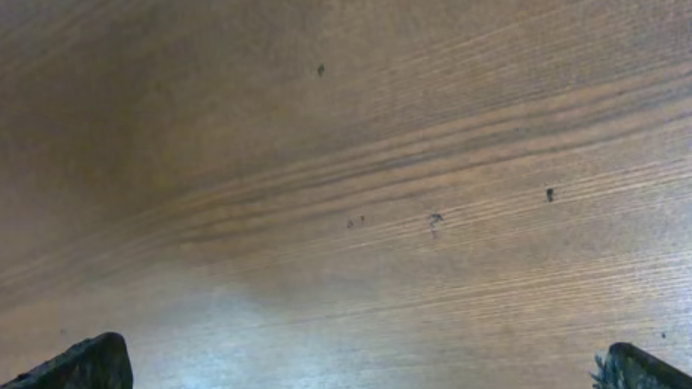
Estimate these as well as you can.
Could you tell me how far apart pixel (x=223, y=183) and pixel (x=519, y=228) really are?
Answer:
19.4 centimeters
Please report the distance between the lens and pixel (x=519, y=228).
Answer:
26.7 centimeters
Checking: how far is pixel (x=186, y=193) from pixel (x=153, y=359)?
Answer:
15.5 centimeters
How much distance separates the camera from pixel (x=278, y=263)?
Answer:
33.7 centimeters
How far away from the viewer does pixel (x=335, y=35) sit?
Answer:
28.0 centimeters
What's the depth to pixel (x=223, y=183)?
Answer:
33.7 centimeters
